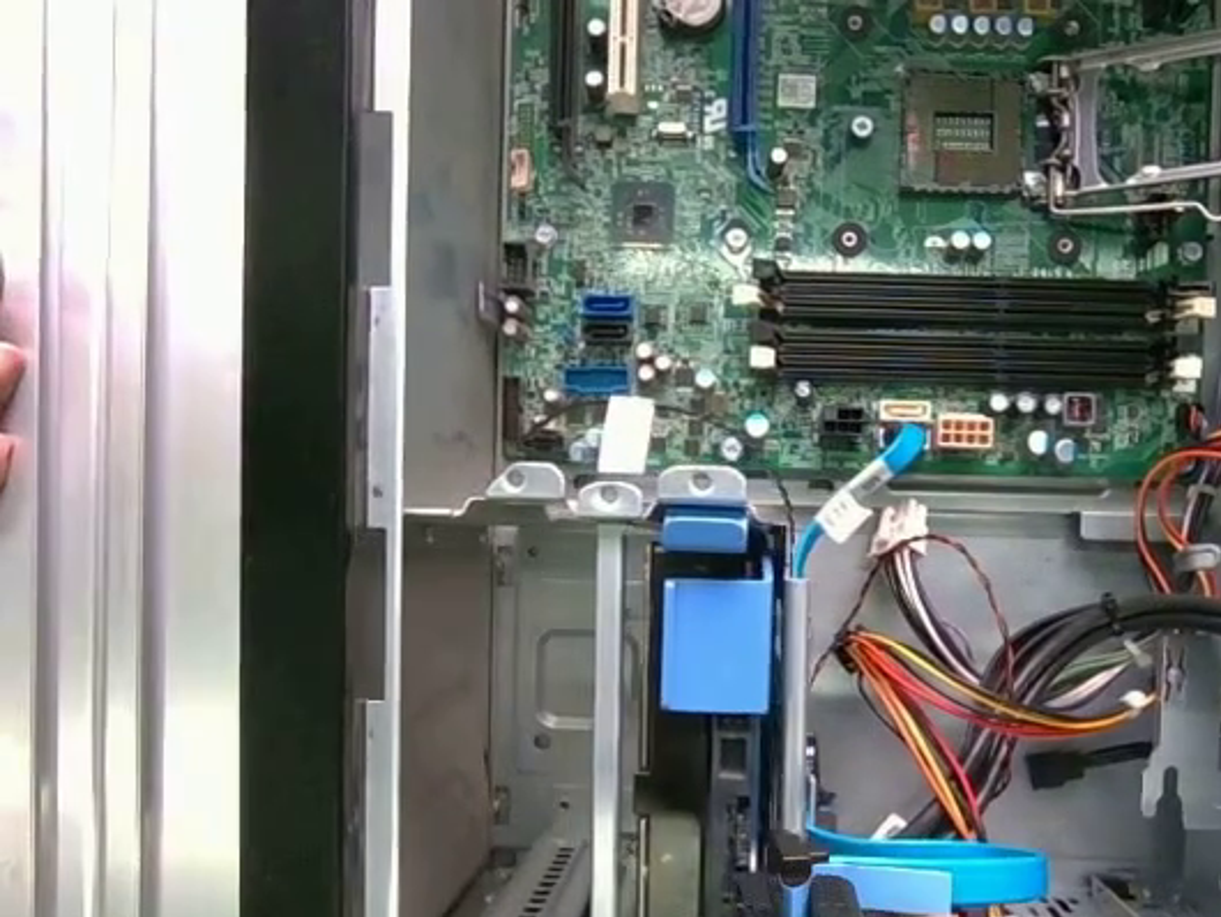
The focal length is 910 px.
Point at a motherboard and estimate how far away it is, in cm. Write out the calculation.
Position in the image: (779, 224)
Opposite edges: (504, 231), (1209, 241)
Size in the image = √((1209 - 504)² + (241 - 231)²) = 705 px
Actual size ≈ 24.3 cm
Depth = focal length × actual size / size in the image = 910 × 24.3 / 705 = 31.4 cm
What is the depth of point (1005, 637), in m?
0.312
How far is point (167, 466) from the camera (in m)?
0.160
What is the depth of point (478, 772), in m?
0.302
